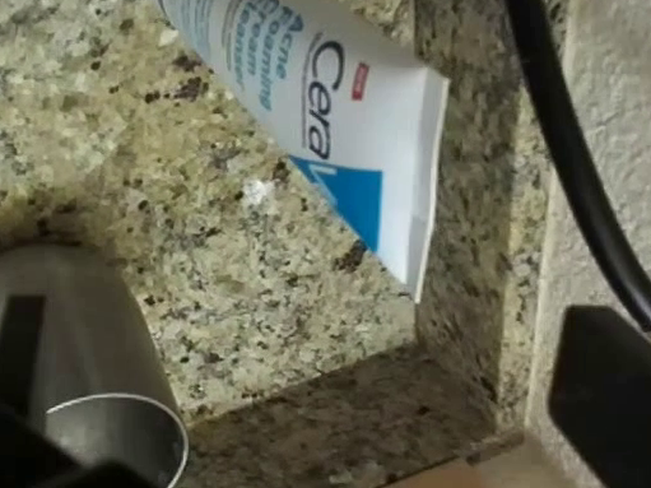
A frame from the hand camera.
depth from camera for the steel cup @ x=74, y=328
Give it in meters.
About 0.349 meters.
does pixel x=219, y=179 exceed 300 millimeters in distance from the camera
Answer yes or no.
yes
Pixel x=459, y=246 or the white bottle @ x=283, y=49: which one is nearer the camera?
the white bottle @ x=283, y=49
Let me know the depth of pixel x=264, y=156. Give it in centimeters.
Pixel x=264, y=156 sits about 43.3 centimeters away.
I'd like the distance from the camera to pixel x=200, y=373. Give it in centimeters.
The camera is 50.0 centimeters from pixel x=200, y=373.
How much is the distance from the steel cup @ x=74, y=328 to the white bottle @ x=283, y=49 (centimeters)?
That's roughly 16.3 centimeters.
